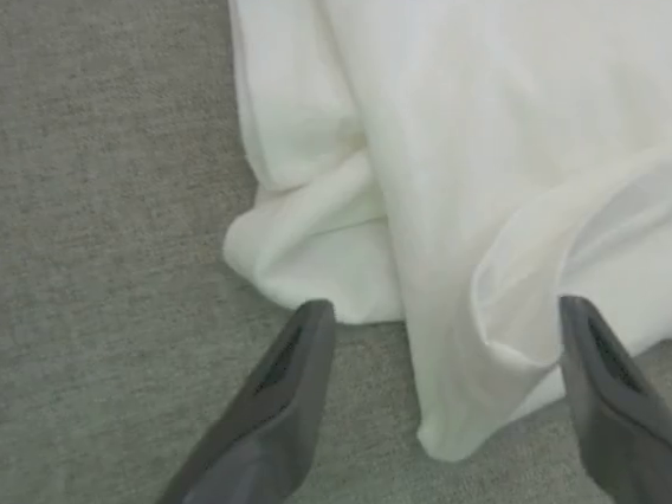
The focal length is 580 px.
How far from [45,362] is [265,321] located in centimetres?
4.6

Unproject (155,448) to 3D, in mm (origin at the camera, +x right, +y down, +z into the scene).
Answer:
(-38, 42, 127)

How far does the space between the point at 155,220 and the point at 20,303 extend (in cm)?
3.2

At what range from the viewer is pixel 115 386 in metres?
0.130

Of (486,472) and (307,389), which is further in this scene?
(486,472)

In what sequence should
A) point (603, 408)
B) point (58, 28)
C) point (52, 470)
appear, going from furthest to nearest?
1. point (58, 28)
2. point (52, 470)
3. point (603, 408)

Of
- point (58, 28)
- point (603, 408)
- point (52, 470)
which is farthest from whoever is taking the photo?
point (58, 28)

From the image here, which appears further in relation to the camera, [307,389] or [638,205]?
[638,205]

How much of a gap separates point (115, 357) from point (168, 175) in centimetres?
4.4

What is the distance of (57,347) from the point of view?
131 mm

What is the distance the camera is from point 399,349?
0.469 ft

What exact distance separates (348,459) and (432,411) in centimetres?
2.2

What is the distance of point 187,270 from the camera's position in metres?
0.138

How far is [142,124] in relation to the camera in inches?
5.82

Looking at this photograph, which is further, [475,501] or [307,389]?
[475,501]

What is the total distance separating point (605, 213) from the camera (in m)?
0.133

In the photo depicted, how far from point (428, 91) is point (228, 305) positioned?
69 millimetres

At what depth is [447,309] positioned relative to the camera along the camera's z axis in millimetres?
128

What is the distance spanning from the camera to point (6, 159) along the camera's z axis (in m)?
0.142

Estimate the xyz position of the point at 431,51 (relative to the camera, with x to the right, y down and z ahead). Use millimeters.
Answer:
(24, -49, 143)

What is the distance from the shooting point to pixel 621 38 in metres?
0.155

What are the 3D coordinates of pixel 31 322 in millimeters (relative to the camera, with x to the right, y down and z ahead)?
(-64, 15, 132)

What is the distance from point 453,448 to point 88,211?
0.100 meters
